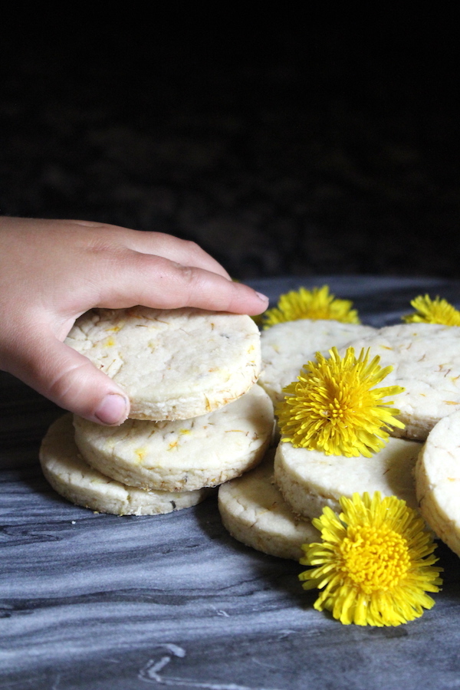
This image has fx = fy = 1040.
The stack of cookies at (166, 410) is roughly 6.8 cm across.
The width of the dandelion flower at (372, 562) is 3.9 cm.
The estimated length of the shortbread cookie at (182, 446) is 5.8 cm.
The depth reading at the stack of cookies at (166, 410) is 31.1 cm.
